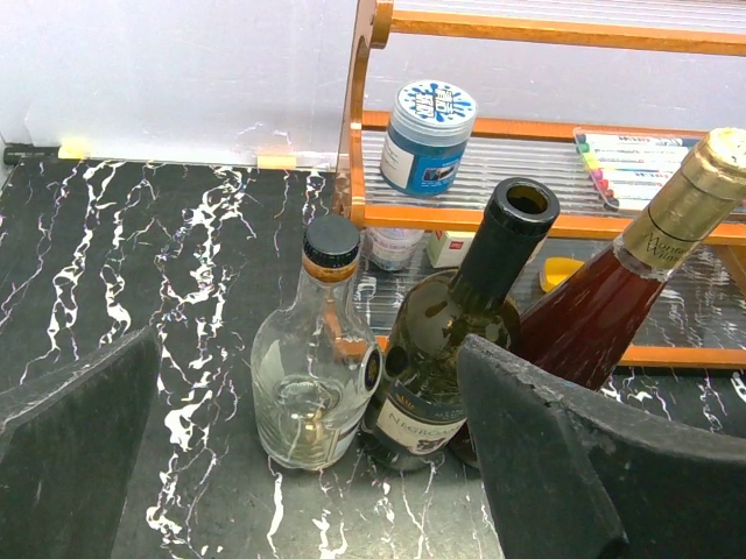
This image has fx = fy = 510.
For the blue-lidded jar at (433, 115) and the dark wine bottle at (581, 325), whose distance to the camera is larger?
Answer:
It would be the blue-lidded jar.
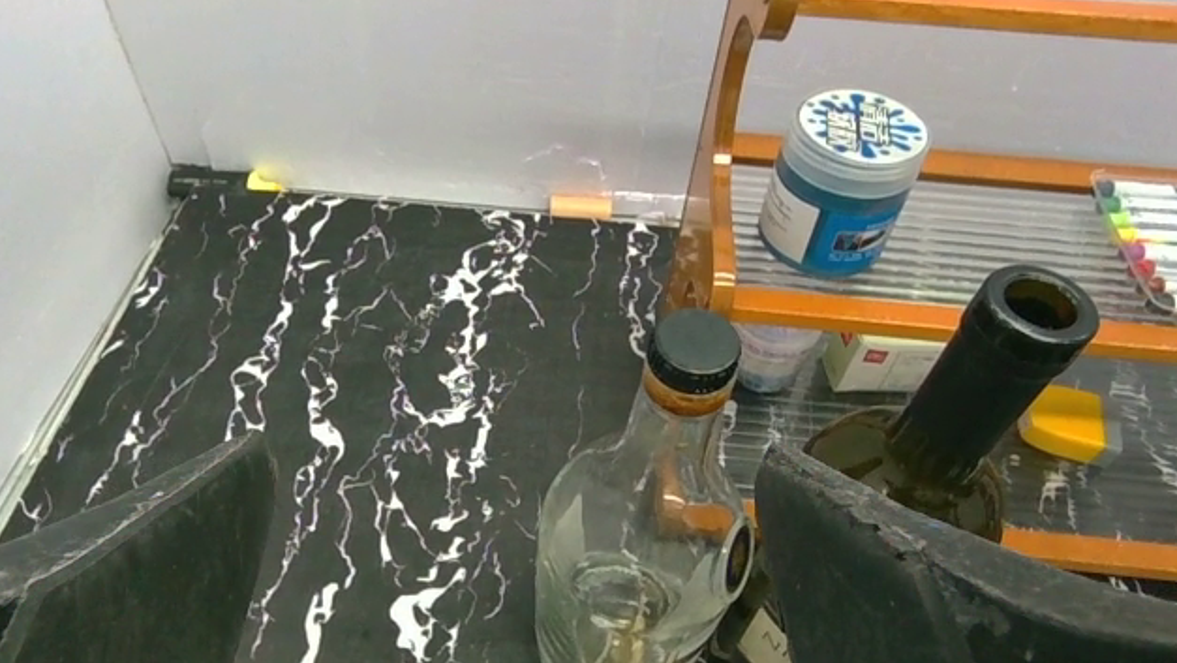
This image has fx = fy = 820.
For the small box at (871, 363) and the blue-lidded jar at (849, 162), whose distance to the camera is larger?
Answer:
It would be the small box.
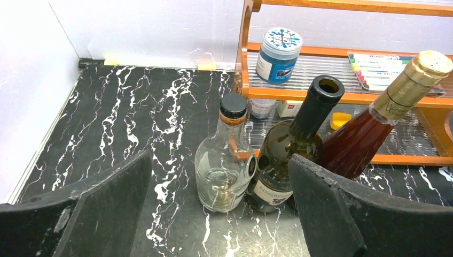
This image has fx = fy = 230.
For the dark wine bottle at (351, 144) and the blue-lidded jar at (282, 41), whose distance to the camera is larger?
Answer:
It would be the blue-lidded jar.
